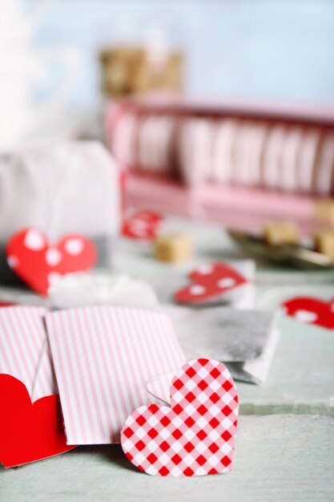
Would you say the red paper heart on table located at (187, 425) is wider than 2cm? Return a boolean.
True
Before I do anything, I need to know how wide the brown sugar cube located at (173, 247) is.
Around 1.4cm
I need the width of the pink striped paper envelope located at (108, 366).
Around 5.0cm
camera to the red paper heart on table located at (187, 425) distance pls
Around 26.9cm
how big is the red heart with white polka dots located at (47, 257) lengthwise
Around 3.9cm
